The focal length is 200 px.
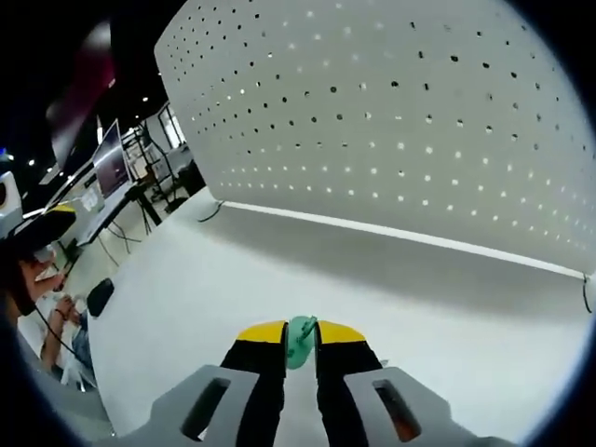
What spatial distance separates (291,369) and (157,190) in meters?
4.359

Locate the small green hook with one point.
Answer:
(300, 341)

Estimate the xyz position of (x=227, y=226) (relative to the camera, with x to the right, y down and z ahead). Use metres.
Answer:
(-0.118, -0.006, 0.302)

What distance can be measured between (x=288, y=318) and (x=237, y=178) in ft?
0.711

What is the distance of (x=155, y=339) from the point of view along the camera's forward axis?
0.529 feet

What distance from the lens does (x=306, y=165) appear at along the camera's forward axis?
0.202 meters

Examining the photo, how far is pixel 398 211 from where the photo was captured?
179 millimetres

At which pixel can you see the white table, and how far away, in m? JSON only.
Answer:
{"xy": [186, 289], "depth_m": 0.217}

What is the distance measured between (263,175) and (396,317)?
22.3cm

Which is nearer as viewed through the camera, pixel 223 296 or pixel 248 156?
pixel 223 296

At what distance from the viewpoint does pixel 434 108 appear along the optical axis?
0.098 meters

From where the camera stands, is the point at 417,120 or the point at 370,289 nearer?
the point at 417,120

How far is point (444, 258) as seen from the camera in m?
0.157

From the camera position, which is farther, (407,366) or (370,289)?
(370,289)

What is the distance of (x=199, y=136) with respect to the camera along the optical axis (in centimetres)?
26.3

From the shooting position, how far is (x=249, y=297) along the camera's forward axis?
0.188m

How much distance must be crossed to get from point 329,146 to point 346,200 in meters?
0.062

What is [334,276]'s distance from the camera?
0.601ft

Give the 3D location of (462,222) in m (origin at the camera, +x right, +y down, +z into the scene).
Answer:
(0.152, -0.008, 0.140)
